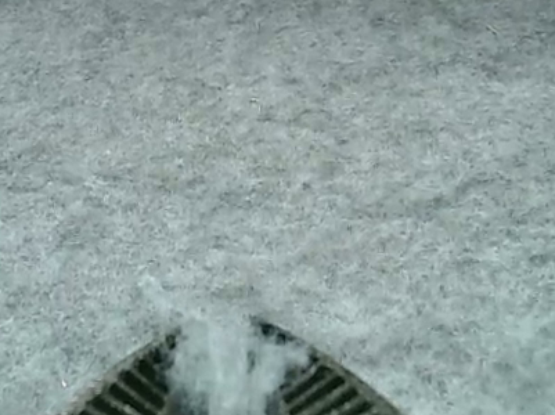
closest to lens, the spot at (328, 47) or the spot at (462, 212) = The spot at (462, 212).
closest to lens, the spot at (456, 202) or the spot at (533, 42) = The spot at (456, 202).
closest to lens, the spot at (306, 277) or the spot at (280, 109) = The spot at (306, 277).
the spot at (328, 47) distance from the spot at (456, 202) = 3.3 in.
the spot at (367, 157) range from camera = 8.8 in.
